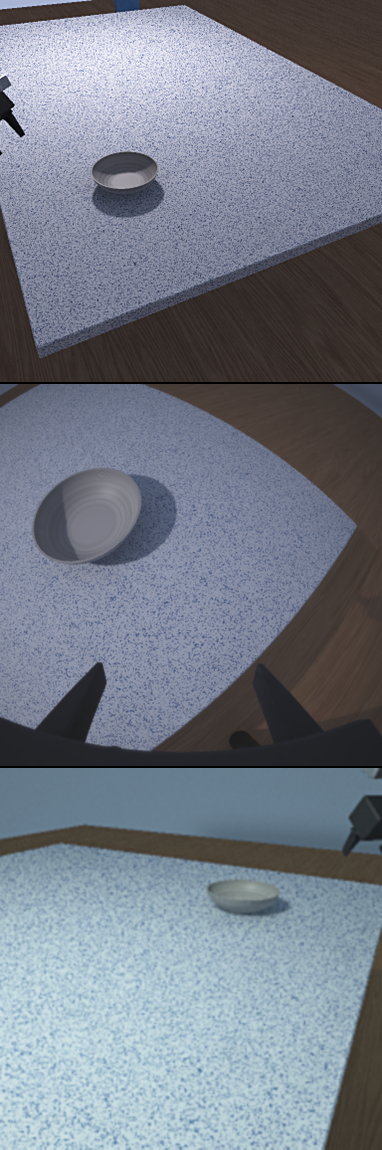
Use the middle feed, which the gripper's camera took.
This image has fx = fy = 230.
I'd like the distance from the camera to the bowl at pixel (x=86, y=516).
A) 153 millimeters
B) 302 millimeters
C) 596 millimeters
B
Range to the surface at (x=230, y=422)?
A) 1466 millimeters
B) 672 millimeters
A
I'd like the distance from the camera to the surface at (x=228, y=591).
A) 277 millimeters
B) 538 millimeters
A
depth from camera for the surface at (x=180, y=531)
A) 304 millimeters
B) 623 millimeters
A
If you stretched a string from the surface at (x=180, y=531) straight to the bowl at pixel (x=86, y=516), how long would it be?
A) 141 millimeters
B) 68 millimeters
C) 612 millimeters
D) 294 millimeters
A
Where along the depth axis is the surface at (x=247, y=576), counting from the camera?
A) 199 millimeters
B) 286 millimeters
B
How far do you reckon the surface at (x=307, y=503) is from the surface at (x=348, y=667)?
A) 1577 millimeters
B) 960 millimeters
B
